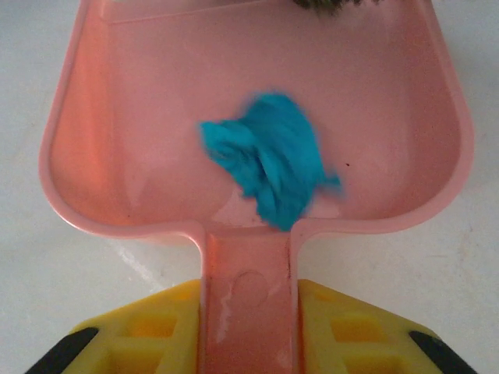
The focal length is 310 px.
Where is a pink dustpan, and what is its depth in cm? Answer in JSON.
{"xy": [154, 68], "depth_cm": 14.5}
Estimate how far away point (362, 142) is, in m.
0.129
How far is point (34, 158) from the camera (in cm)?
14.8
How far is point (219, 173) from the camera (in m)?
0.130
